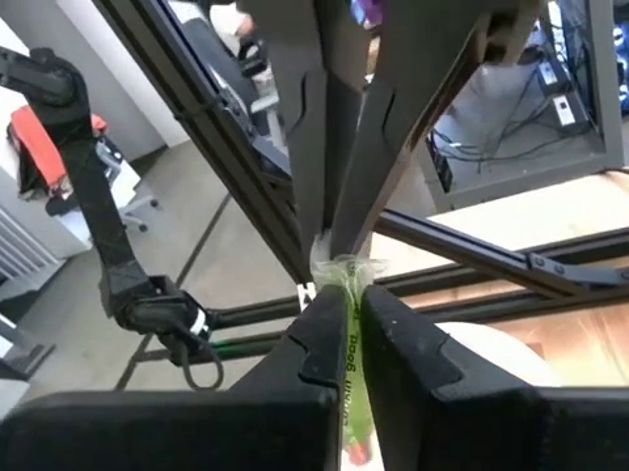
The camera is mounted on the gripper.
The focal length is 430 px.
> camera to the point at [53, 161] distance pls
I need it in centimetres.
379.3 centimetres
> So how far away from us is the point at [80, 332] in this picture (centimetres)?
297.3 centimetres
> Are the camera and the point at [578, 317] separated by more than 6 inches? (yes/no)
yes
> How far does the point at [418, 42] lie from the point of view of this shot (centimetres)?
8.8 centimetres
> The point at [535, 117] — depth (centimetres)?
161.1 centimetres
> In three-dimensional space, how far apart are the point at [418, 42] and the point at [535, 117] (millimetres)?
1781 millimetres
